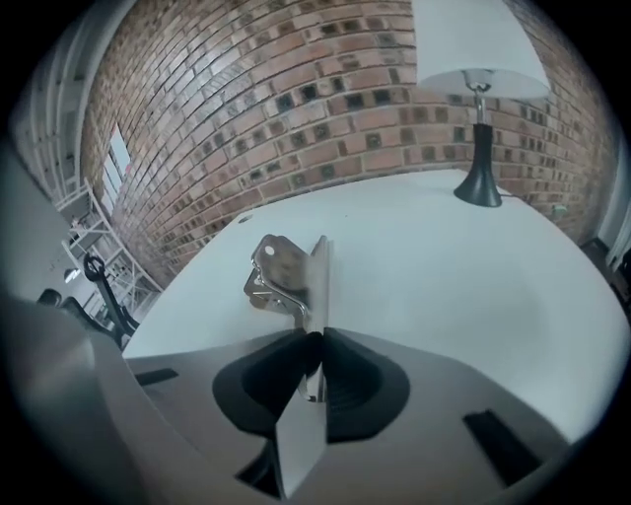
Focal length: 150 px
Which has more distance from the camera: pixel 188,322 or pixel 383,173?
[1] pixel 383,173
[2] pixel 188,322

1

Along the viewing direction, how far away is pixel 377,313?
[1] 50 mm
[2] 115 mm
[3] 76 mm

2

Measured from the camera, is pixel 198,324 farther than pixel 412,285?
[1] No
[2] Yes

2

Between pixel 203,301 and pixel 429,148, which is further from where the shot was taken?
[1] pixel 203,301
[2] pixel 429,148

2

